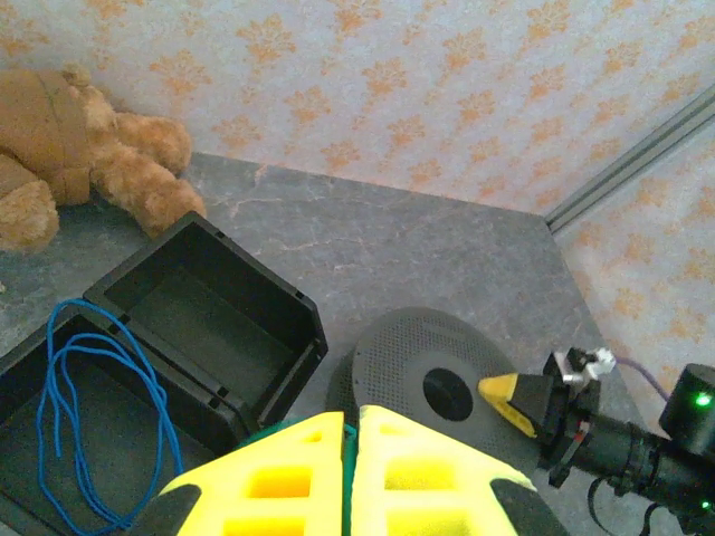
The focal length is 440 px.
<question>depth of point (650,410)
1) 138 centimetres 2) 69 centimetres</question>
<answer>2</answer>
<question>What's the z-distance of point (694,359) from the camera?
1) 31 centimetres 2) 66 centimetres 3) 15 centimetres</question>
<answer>2</answer>
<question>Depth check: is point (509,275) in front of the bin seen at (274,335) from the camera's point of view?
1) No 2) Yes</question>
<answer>1</answer>
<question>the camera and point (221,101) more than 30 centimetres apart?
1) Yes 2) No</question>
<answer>1</answer>
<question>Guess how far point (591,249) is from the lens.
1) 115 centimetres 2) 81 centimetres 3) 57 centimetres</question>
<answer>2</answer>
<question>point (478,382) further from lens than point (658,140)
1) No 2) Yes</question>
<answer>1</answer>
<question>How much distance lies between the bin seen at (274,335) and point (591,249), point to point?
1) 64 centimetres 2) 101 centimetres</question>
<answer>1</answer>
